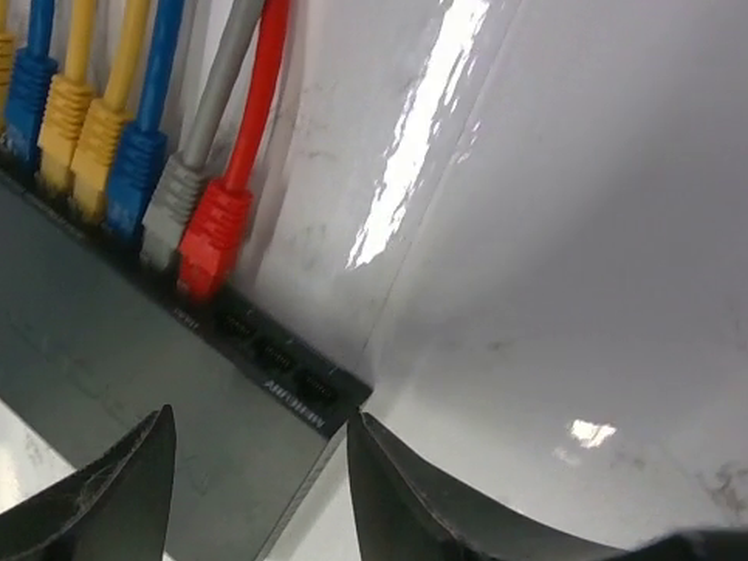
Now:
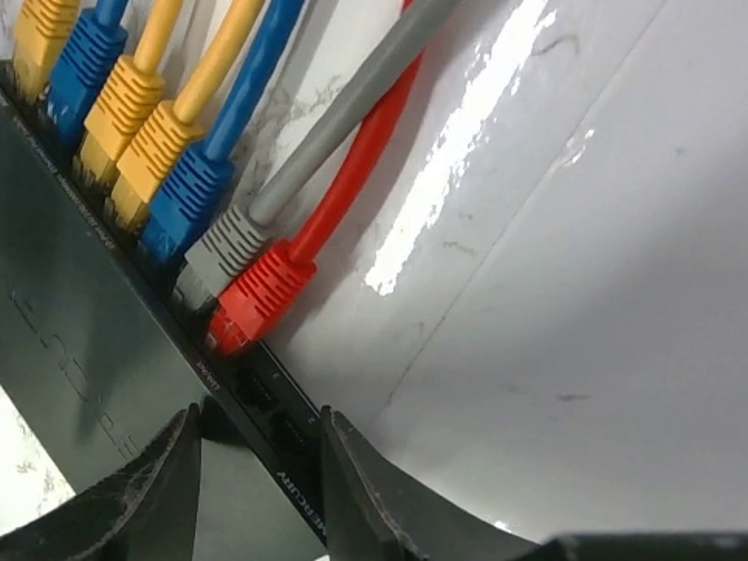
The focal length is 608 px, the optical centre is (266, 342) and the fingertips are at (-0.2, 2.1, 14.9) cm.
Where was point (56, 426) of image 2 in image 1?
[76, 435]
